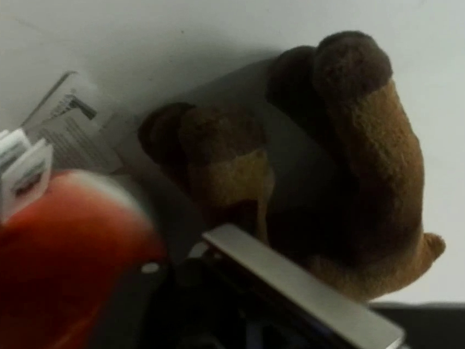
What's the minimum gripper opening that fits around the small tag located at (x=25, y=176)?
2.1 centimeters
The small tag located at (x=25, y=176) is how far from the camera?
12.8 centimeters
